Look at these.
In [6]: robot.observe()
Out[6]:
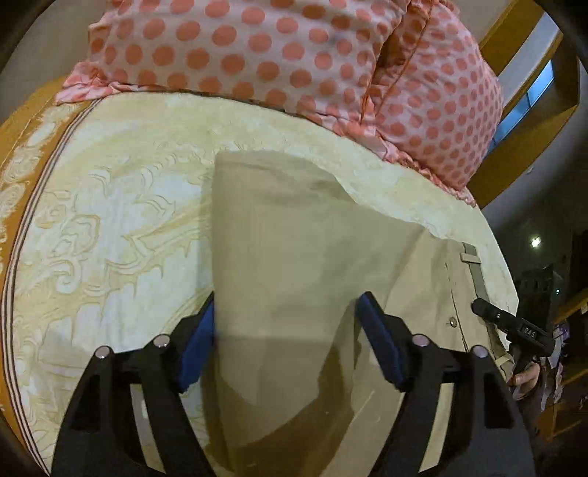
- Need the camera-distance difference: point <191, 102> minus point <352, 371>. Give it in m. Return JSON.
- {"result_m": 0.095}
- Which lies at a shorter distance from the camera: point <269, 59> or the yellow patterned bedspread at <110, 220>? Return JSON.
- {"result": "yellow patterned bedspread at <110, 220>"}
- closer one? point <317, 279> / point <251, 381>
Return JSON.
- {"result": "point <251, 381>"}
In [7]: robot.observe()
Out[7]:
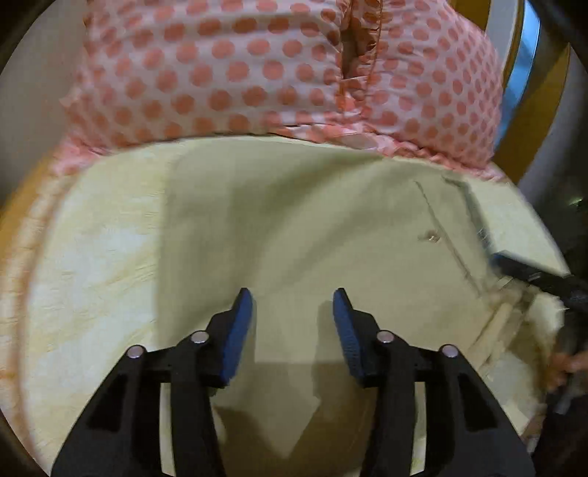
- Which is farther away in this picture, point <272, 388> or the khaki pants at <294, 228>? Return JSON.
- {"result": "khaki pants at <294, 228>"}
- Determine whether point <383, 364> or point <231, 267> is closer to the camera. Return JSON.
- {"result": "point <383, 364>"}
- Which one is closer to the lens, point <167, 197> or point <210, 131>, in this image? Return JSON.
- {"result": "point <167, 197>"}
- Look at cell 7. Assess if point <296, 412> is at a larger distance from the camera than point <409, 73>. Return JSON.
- {"result": false}
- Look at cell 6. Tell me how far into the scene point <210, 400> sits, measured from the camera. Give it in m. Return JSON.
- {"result_m": 0.087}
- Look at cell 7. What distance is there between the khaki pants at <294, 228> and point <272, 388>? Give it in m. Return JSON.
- {"result_m": 0.109}
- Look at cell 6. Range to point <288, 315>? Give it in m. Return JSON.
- {"result_m": 0.115}
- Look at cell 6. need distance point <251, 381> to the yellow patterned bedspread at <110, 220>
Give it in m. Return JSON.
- {"result_m": 0.129}
